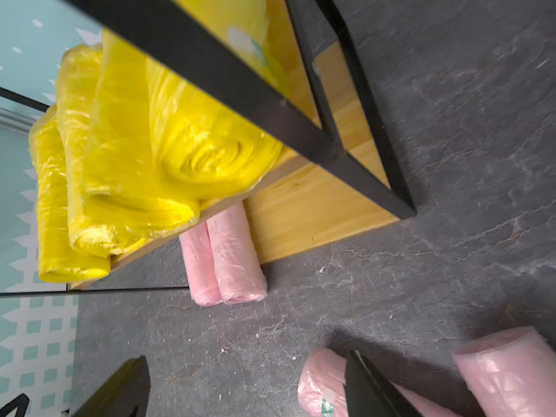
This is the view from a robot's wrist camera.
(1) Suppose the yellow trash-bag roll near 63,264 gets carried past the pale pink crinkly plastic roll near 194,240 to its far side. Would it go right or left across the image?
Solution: Right.
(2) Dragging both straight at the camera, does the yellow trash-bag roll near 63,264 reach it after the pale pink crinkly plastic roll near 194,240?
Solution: No.
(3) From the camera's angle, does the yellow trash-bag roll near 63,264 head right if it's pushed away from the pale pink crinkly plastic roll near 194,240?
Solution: No.
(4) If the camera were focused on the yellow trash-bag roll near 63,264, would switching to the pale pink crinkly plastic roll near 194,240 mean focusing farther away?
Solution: Yes.
